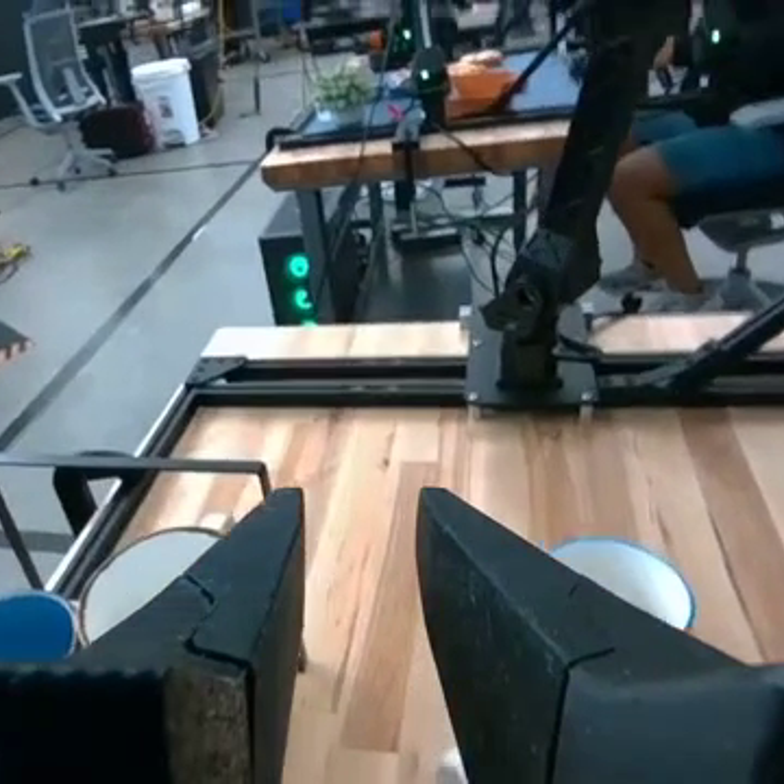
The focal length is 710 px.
(1) Left/right offset of the blue mug at (22, 628) with respect to the end effector, in mm?
Solution: Left by 170 mm.
(2) In the wrist camera, up or down from the end effector centerline, how far is the blue mug at (22, 628), in mm?
Solution: Down by 201 mm.
(3) Along the approach direction, how far must the gripper still advance to reach the blue mug at (22, 628), in mm?
Solution: 231 mm.
